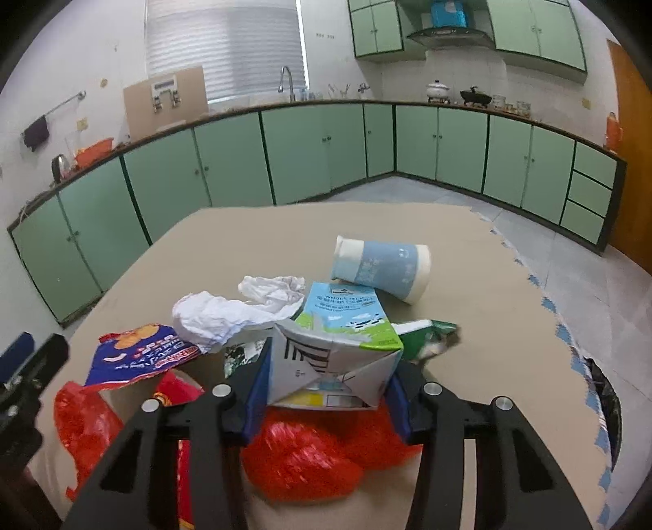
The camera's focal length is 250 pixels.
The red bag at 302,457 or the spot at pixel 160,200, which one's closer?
The nearer one is the red bag at 302,457.

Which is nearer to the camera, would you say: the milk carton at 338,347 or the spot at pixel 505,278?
Closer: the milk carton at 338,347

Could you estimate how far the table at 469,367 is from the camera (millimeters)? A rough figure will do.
I'd estimate 152 millimetres.

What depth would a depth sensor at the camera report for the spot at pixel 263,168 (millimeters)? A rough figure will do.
Maybe 1492 millimetres.

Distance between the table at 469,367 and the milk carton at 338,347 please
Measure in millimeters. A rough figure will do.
Around 124 millimetres, point to point.

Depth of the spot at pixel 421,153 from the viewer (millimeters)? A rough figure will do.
2014 millimetres or so.

